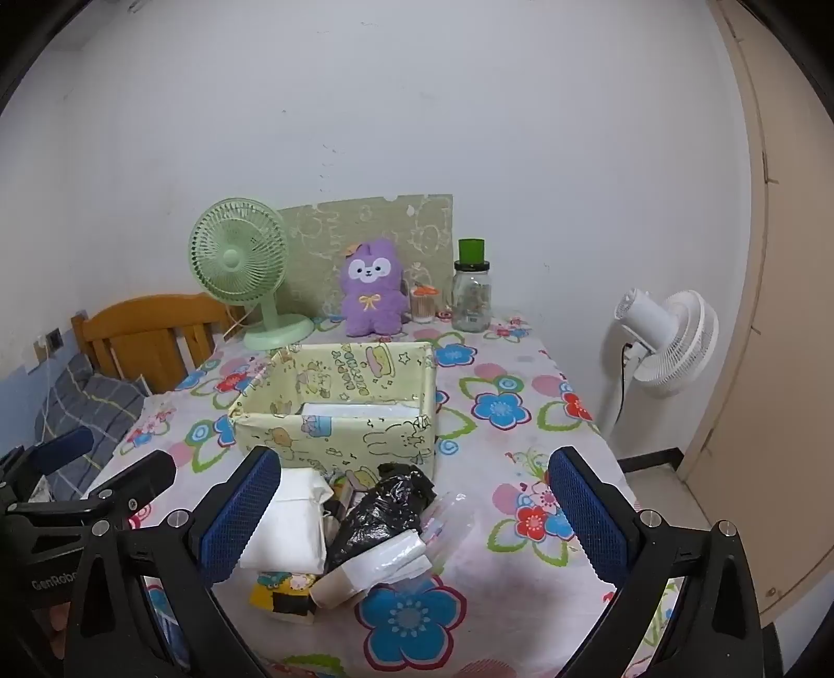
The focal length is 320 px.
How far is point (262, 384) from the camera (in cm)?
34.0
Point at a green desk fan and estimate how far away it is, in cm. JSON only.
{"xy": [238, 241], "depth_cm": 50.1}
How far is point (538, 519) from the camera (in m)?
0.264
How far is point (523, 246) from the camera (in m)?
0.716
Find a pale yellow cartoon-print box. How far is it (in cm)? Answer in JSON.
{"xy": [380, 373], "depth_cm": 40.7}
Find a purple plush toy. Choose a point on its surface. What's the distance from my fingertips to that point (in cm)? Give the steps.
Where the fingertips would meet: at (416, 445), depth ≈ 12.9 cm
Purple plush toy: at (375, 304), depth ≈ 64.8 cm
Forward = object depth − fingertip depth = 64.8 − 12.9 = 51.9 cm
Right of the fingertips ≈ -8.1 cm
Down from the fingertips ≈ -14.4 cm
Total distance = √(forward² + right² + down²) = √(51.9² + (-8.1)² + (-14.4)²) = 54.5 cm
